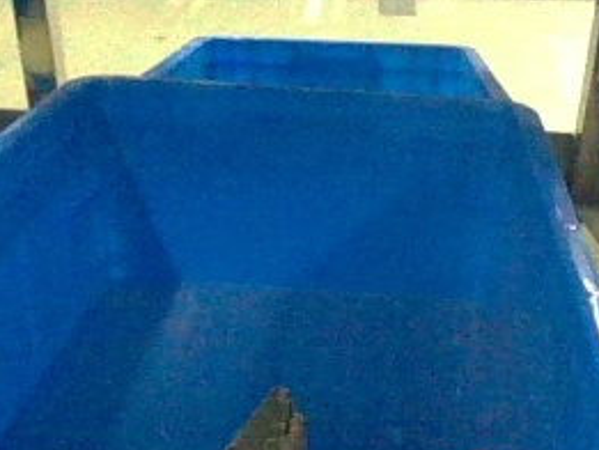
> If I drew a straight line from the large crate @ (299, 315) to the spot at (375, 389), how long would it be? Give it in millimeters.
101 mm
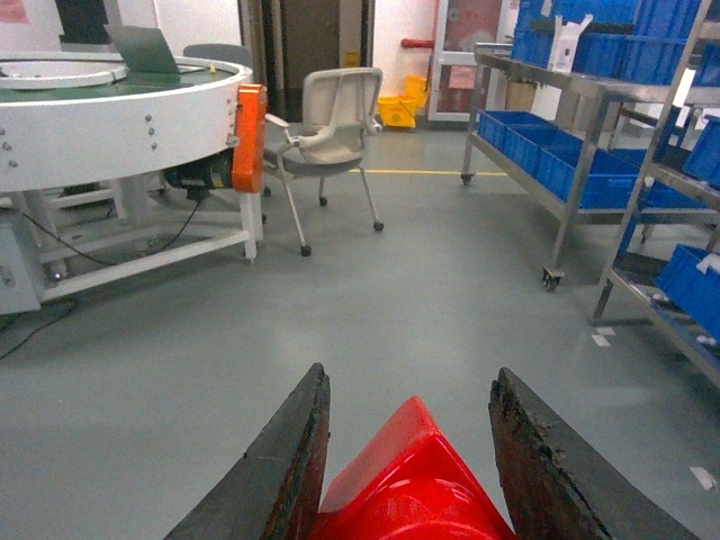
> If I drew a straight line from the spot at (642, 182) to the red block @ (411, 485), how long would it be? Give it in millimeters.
1825 mm
